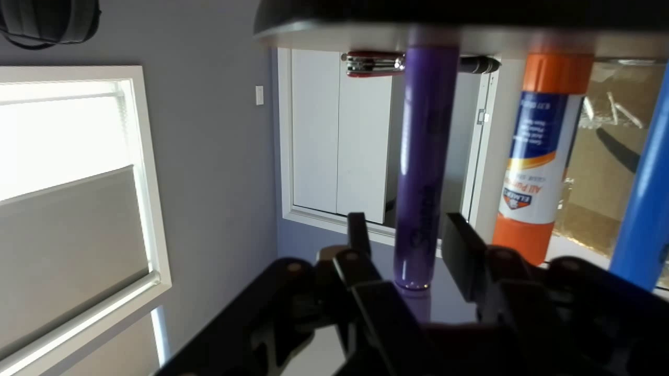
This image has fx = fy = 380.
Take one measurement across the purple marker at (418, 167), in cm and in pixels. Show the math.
Real span ≈ 1.5 cm
Endpoints: (400, 166), (443, 169)
Apparent span = √((443 - 400)² + (169 - 166)²) = 43 px
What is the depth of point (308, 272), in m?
0.114
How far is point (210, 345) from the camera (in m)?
0.085
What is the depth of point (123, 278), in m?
1.784
